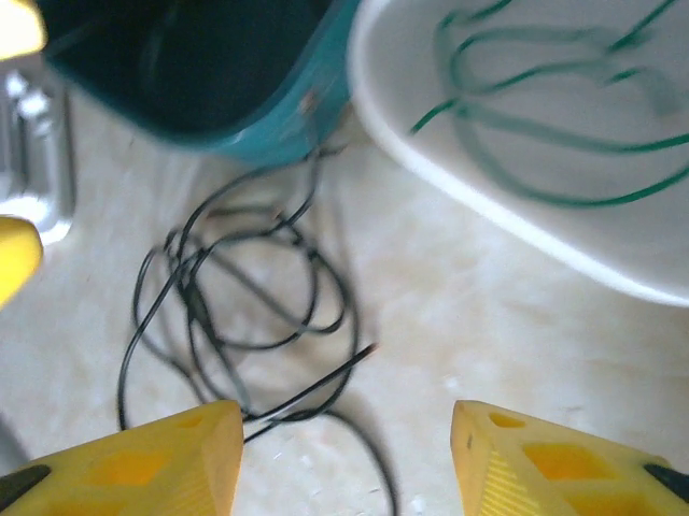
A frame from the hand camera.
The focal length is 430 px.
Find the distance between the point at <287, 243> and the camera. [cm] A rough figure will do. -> 22cm.
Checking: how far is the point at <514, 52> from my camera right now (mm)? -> 189mm.
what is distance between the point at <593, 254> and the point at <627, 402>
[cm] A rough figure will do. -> 6cm.
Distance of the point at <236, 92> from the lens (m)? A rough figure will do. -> 0.24m.
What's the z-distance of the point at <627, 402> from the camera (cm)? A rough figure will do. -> 17cm.
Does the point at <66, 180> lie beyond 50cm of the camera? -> No.
